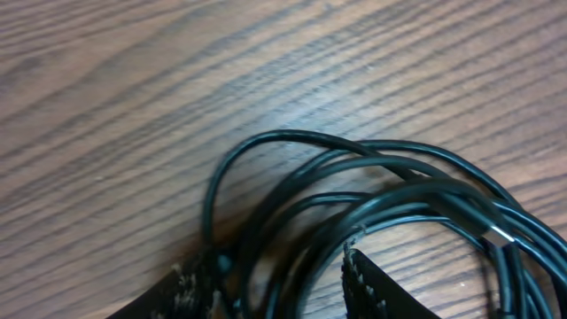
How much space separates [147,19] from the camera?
13.7 cm

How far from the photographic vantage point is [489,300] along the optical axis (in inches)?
5.04

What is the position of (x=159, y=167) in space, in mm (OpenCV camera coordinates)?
(-57, 3, 131)

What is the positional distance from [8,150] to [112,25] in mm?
75

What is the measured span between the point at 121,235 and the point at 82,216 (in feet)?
0.064

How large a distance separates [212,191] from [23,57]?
0.362 feet

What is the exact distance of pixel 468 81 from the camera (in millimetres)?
138

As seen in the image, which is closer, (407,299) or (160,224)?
(407,299)

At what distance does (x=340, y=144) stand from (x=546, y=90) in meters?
0.106

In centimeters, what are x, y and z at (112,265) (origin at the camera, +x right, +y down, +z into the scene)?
(-7.6, 4.7, 12.6)

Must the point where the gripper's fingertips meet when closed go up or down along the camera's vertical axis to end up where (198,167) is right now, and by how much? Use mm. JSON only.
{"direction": "up", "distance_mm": 30}

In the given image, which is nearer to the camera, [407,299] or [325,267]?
[407,299]

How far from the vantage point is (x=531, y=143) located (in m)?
0.136

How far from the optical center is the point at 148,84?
0.134 meters

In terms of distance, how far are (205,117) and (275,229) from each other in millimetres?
60

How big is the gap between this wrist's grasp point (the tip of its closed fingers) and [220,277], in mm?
40

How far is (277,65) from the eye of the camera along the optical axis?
0.137 m

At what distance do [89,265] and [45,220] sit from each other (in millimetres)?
29

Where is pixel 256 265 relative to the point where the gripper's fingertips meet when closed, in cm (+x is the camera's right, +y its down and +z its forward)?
(-1.1, 1.2, 3.0)

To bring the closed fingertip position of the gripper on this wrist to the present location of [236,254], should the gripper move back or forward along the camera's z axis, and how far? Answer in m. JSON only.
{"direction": "forward", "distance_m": 0.029}

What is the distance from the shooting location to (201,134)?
132 mm

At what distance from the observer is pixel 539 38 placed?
141 mm

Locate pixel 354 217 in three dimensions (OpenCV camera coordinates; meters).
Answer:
(0.028, 0.023, 0.117)

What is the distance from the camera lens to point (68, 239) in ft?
0.415

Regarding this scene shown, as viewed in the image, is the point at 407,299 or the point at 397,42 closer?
the point at 407,299
